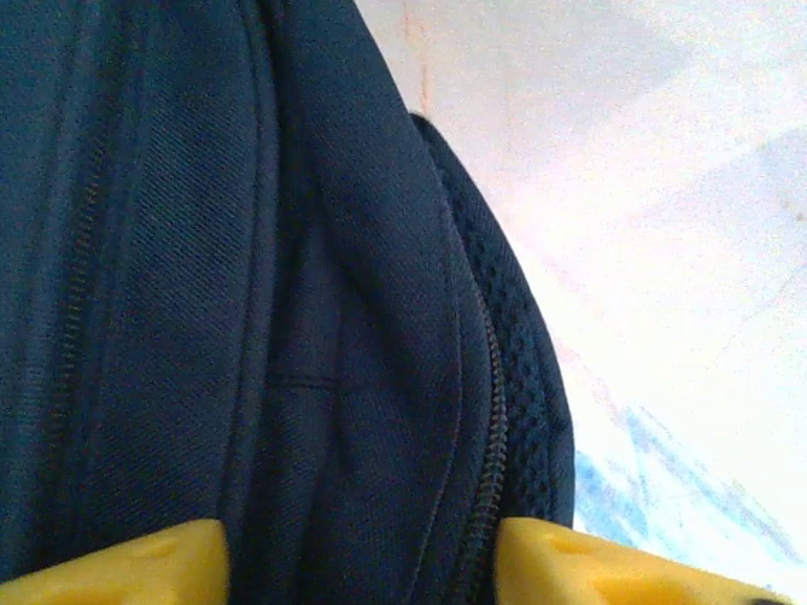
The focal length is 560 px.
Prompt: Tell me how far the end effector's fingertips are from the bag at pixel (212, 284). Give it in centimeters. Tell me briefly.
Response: Straight-line range from the fingertips to the bag at pixel (212, 284): 5.3 cm.

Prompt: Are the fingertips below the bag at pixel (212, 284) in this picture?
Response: Yes.

